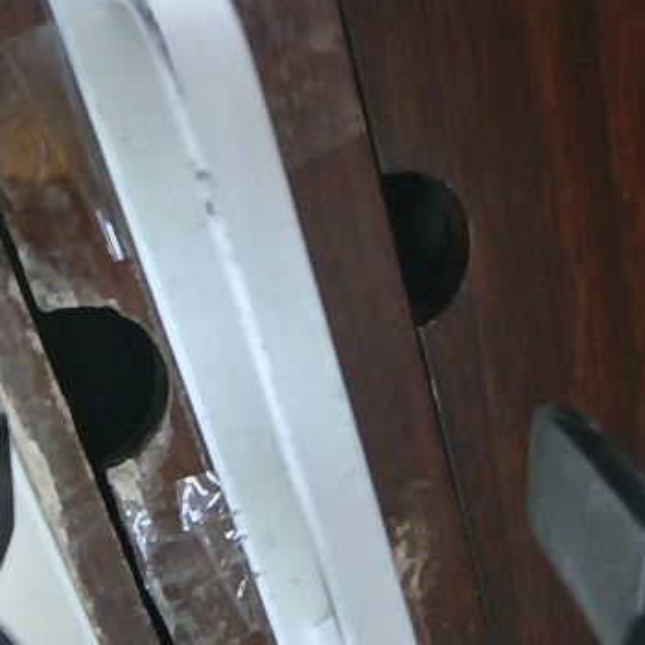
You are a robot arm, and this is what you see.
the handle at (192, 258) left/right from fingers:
Left: 0.6 in.
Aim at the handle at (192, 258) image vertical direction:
Up.
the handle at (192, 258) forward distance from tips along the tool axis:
0.4 in.
